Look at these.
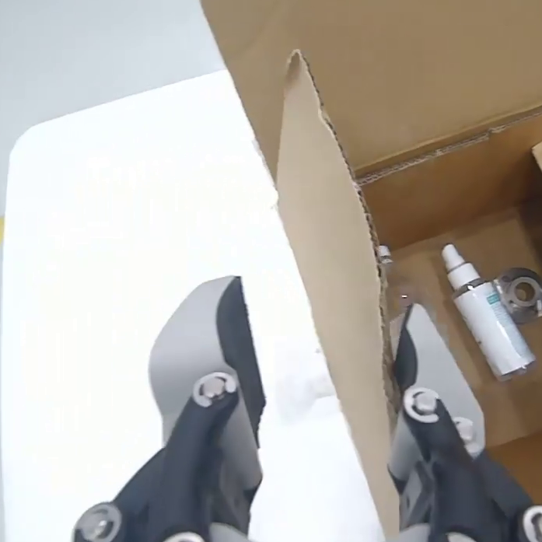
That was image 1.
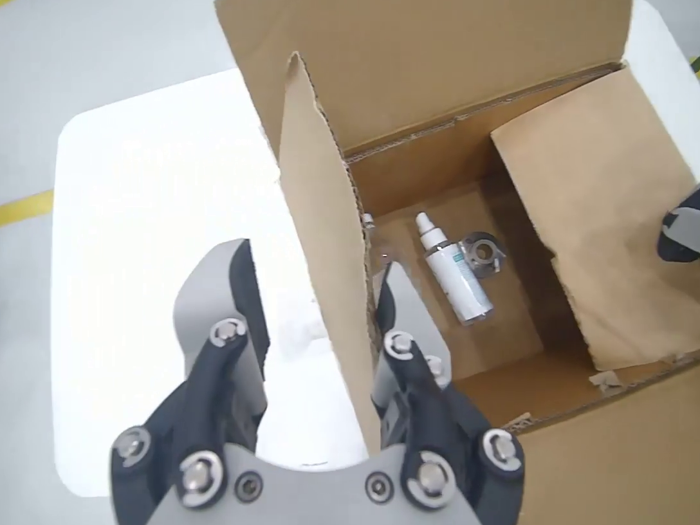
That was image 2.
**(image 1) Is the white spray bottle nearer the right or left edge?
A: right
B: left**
A

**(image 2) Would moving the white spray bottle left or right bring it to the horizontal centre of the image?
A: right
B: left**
B

